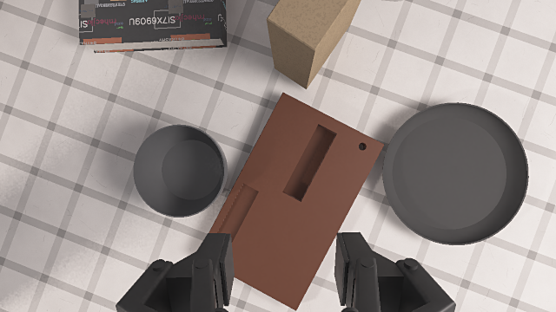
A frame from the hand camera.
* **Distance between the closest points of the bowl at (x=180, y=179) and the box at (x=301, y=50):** 9.1 centimeters
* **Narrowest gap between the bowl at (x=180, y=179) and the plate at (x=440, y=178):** 14.6 centimeters
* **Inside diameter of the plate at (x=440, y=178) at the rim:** 13.2 centimeters
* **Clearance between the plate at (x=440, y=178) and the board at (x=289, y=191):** 0.4 centimeters
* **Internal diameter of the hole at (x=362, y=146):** 0.8 centimeters
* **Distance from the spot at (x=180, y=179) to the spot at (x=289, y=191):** 11.0 centimeters
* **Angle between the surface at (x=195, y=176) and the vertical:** 90°
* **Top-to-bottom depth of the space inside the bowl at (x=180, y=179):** 3.6 centimeters
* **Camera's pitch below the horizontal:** 88°
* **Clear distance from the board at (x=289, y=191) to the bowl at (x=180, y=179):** 0.9 centimeters
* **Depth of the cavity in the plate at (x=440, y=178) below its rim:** 1.2 centimeters
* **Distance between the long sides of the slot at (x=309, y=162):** 2.0 centimeters
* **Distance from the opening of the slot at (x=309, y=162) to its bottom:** 1.2 centimeters
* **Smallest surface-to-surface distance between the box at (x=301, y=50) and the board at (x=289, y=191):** 1.5 centimeters
